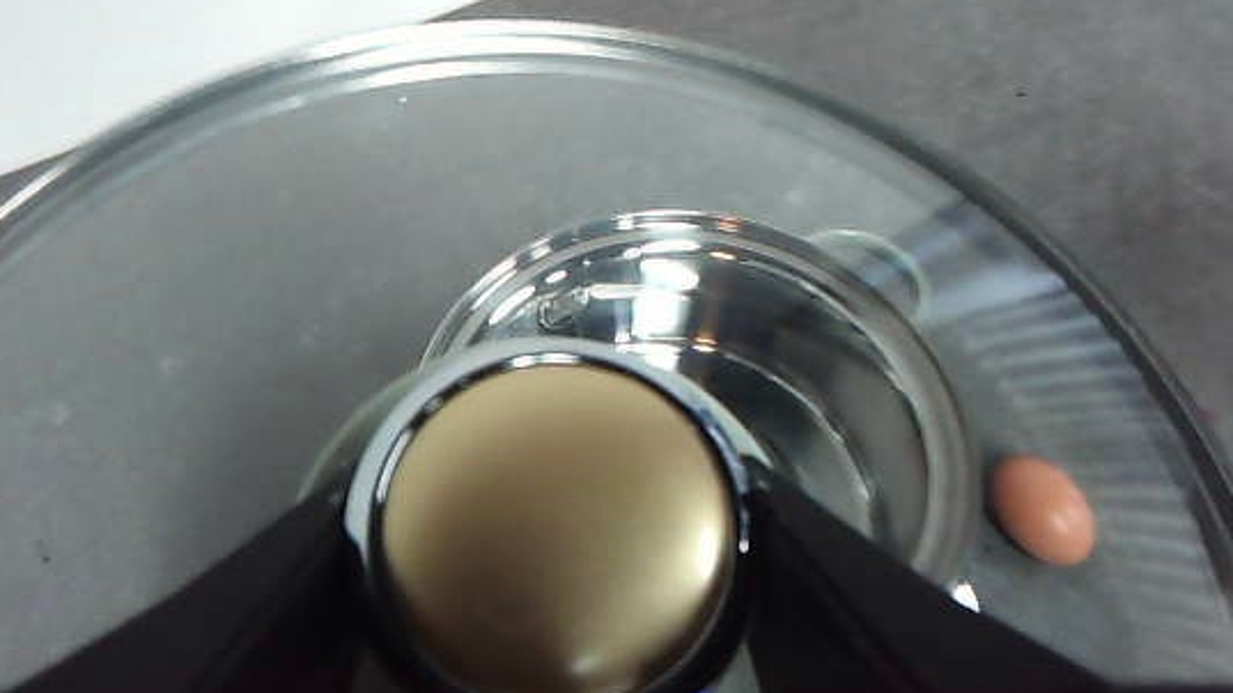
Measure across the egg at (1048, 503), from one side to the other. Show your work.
True span ≈ 4.2 cm
Edge pixels: (1013, 539), (1073, 479)
Span in pixels = √((1073 − 1013)² + (539 − 479)²) = 85 px
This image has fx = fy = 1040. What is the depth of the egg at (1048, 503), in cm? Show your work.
Distance = focal length × true span ÷ span in pixels = 1040 × 4.2 ÷ 85 = 51.4 cm
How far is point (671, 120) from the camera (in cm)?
72.8
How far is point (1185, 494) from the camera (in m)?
0.180
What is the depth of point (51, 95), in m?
0.680
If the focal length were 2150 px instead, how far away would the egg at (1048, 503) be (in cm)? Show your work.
Distance = focal length × true span ÷ span in pixels = 2150 × 4.2 ÷ 85 = 106.2 cm
